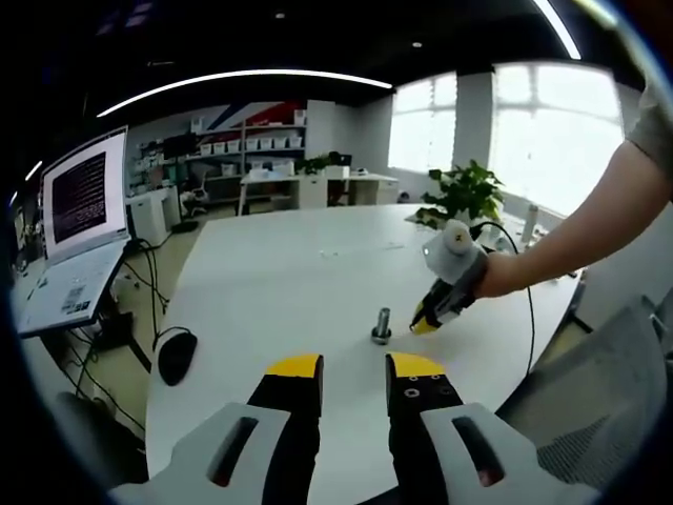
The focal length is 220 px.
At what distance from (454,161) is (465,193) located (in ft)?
7.502

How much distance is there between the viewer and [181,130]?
353.9cm

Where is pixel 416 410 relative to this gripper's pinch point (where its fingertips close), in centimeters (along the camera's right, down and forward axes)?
(2.7, 0.5, -6.0)

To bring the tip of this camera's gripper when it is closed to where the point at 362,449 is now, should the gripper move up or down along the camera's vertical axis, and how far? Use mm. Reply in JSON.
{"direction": "down", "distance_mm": 180}

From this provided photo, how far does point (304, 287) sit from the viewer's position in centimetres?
50.9

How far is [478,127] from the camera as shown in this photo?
2.147m

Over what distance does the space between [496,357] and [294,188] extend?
341.0 centimetres

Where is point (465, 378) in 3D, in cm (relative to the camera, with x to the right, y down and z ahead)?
(18.6, 19.5, 28.8)

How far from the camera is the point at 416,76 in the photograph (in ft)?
9.823

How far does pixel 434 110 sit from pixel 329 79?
282.3 centimetres

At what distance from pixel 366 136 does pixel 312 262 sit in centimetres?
524.5

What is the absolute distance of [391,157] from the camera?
13.730 feet

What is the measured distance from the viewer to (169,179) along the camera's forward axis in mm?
2689

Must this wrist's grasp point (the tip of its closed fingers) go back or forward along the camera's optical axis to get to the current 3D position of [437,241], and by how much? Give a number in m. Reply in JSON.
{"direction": "forward", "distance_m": 0.150}

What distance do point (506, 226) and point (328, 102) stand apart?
531.7cm

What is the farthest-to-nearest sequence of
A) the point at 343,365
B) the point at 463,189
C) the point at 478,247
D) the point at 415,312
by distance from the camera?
the point at 463,189
the point at 415,312
the point at 343,365
the point at 478,247

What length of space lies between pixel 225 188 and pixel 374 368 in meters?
5.306

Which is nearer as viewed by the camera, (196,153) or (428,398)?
(428,398)

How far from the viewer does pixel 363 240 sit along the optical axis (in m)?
0.807

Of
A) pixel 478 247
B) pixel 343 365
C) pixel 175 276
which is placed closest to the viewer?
pixel 478 247

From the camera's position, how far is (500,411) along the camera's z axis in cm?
21.8

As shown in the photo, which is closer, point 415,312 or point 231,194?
point 415,312

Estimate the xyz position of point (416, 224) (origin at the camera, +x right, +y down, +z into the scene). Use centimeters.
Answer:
(32.2, -16.1, 104.2)

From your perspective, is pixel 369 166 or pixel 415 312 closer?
pixel 415 312

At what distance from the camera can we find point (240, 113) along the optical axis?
4.075 meters

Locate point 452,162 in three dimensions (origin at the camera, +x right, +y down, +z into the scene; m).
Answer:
(1.462, -1.365, 2.749)

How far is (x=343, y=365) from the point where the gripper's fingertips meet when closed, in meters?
0.227
